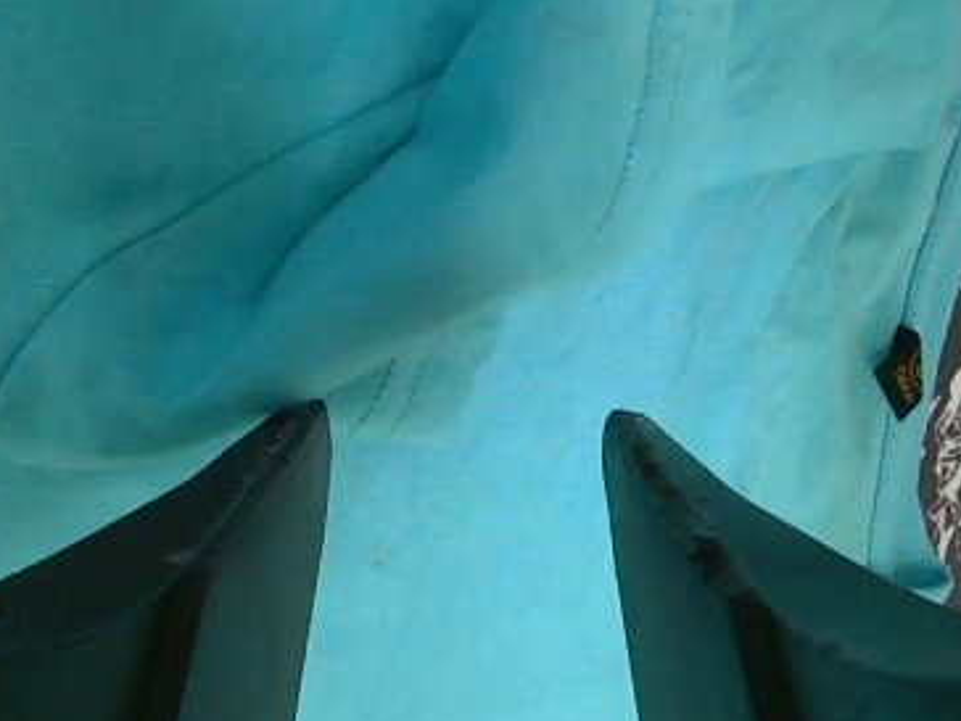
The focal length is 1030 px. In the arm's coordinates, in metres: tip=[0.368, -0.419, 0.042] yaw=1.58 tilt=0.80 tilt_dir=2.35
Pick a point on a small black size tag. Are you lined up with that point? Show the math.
Small black size tag: at (901, 371)
Where the gripper would land, going straight down: (383, 381)
Gap right in the image ≈ 0.145 m
Gap up in the image ≈ -0.031 m
Image right, in the arm's axes = (cos(yaw), sin(yaw)) = (cos(1.58), sin(1.58)) = (-0.009, 1.000)
Image up, in the arm's axes = (-sin(yaw), cos(yaw)) = (-1.000, -0.009)
Move = gap right · image right + gap up · image up = 0.145 · (-0.009, 1.000) + (-0.031) · (-1.000, -0.009) = (0.030, 0.145) m
Goal = tip + move = (0.368, -0.419) + (0.030, 0.145) = (0.398, -0.274) m
Length of the move = √(0.030² + 0.145²) = 0.148 m
Lined up (within 0.02 m)? 0.148 ≥ 0.02, so no
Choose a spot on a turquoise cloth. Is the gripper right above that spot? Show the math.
Turquoise cloth: at (143, 64)
Where the gripper would land, going straight down: (383, 381)
Gap right in the image ≈ -0.034 m
Gap up in the image ≈ 0.052 m
Image right, in the arm's axes = (cos(yaw), sin(yaw)) = (cos(1.58), sin(1.58)) = (-0.009, 1.000)
Image up, in the arm's axes = (-sin(yaw), cos(yaw)) = (-1.000, -0.009)
Move = gap right · image right + gap up · image up = -0.034 · (-0.009, 1.000) + 0.052 · (-1.000, -0.009) = (-0.052, -0.034) m
Goal = tip + move = (0.368, -0.419) + (-0.052, -0.034) = (0.316, -0.453) m
Length of the move = √((-0.052)² + (-0.034)²) = 0.062 m
Lined up (within 0.02 m)? 0.062 ≥ 0.02, so no
